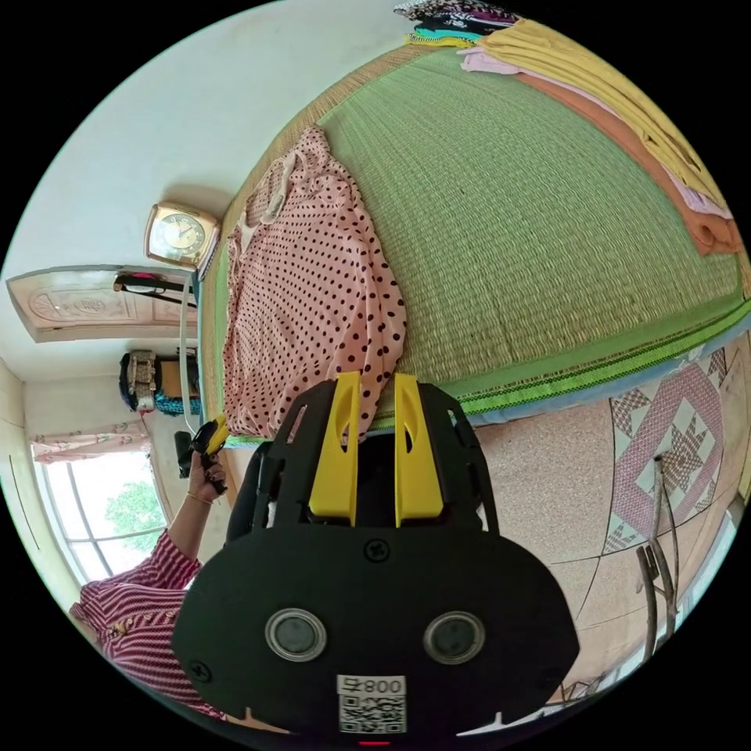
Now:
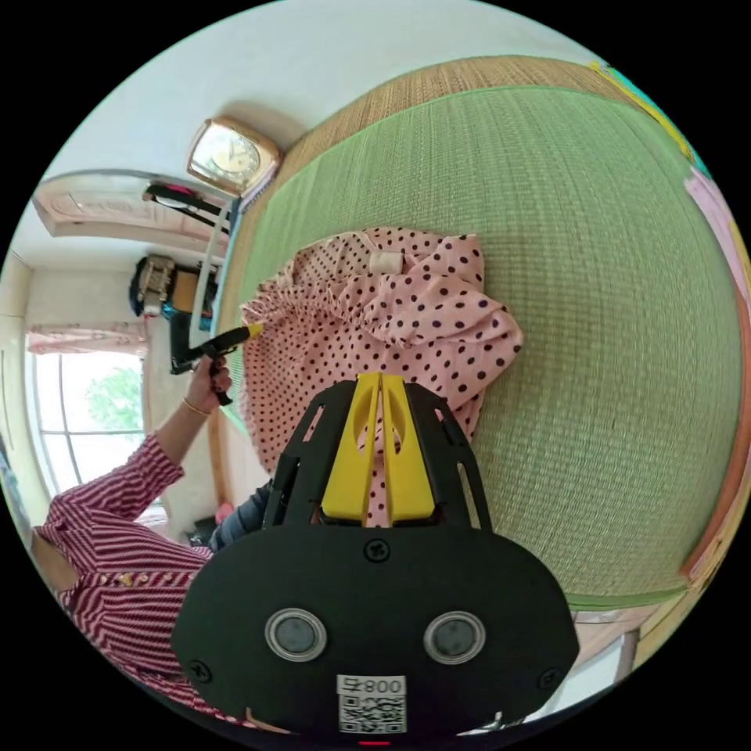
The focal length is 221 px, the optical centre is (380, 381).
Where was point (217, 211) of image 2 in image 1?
[181, 287]
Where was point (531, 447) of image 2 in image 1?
[412, 244]
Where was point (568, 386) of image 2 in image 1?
[414, 199]
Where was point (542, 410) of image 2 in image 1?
[405, 221]
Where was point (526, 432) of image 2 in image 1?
[403, 239]
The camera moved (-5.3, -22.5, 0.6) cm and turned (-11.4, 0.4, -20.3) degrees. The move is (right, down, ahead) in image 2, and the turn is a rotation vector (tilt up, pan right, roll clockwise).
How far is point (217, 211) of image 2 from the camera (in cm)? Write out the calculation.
Same point in image 1: (181, 287)
Lens distortion: too large to triangulate
Estimated depth ≈ 77.3 cm
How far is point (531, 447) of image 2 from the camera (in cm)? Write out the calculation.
Same point in image 1: (412, 244)
Lens distortion: too large to triangulate
Estimated depth ≈ 17.3 cm
